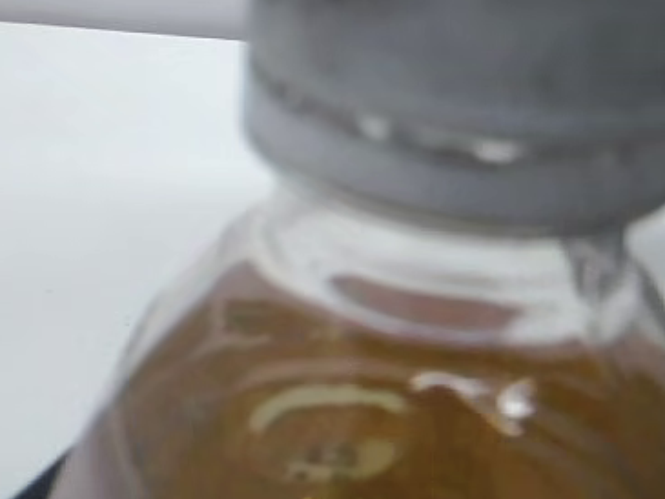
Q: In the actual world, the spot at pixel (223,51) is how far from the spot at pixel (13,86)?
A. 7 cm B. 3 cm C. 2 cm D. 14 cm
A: D.
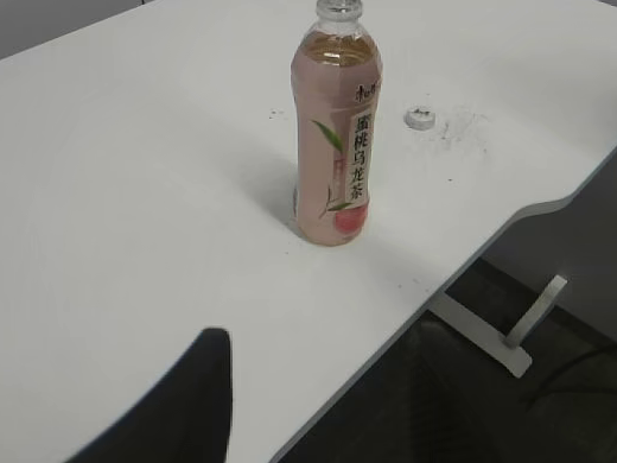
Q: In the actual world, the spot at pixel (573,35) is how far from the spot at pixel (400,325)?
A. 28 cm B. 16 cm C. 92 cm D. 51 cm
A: D.
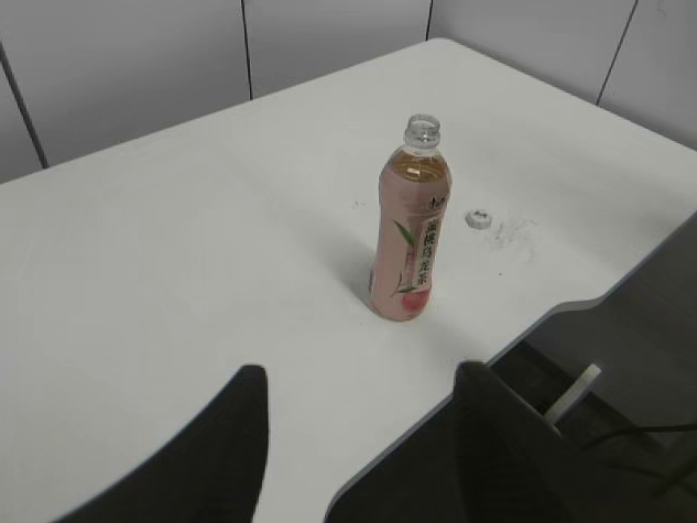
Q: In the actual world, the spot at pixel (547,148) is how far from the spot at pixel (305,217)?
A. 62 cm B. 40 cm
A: B.
